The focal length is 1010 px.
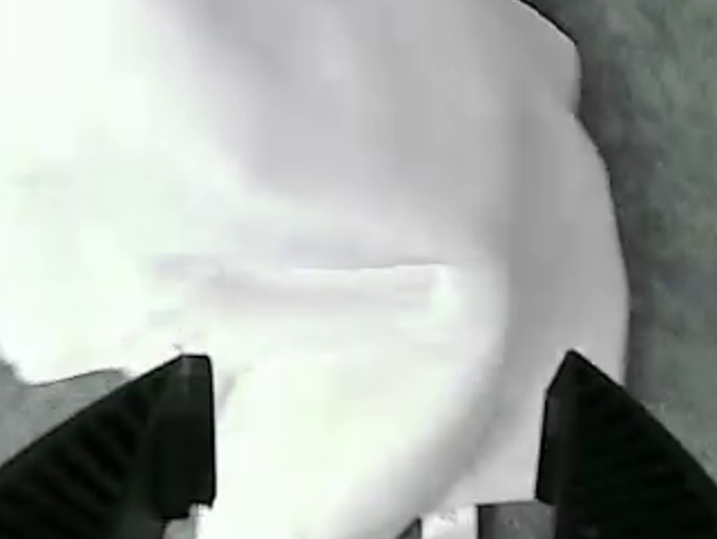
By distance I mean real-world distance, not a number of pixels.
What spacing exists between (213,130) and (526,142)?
7.7 centimetres

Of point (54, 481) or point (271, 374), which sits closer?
point (54, 481)

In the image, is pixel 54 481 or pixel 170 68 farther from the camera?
pixel 170 68

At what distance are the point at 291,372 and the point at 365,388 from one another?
2.0cm

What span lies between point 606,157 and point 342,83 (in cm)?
6.8

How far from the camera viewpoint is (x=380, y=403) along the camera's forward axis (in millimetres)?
261

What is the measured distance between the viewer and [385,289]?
0.26 metres

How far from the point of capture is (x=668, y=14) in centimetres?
25.0

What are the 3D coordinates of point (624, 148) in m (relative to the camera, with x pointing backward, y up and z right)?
(-0.257, 0.030, 0.065)

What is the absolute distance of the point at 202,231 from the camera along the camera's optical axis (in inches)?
9.99

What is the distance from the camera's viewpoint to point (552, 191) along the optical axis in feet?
0.85

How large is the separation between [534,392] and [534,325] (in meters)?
0.02

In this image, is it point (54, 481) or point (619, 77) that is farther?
point (619, 77)

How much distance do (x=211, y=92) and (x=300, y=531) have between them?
11.3 centimetres

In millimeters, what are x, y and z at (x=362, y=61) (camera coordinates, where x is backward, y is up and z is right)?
(-251, 52, 1)

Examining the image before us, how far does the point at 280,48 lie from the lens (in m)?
0.25

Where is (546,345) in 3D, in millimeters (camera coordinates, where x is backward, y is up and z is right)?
(-264, -19, 47)

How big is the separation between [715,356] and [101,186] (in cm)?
16.0

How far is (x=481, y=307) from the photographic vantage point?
26.0 centimetres

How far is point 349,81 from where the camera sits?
0.25 m

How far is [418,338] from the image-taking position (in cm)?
26.0
